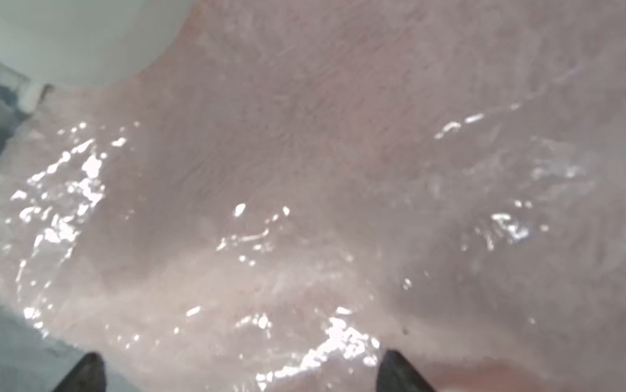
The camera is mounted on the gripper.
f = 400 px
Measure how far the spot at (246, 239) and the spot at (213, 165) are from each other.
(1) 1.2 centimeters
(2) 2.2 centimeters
(2) 2.2 centimeters
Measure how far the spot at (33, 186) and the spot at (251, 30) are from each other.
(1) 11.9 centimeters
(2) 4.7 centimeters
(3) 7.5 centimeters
(3) 7.5 centimeters
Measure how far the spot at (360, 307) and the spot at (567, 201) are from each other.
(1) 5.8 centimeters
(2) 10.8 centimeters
(1) 5.8 centimeters
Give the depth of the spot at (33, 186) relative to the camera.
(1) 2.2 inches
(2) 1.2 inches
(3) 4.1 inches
(3) 4.1 inches
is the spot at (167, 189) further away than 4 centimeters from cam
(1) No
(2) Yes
(2) Yes
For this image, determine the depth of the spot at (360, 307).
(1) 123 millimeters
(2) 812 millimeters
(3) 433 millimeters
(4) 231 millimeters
(1) 123 millimeters
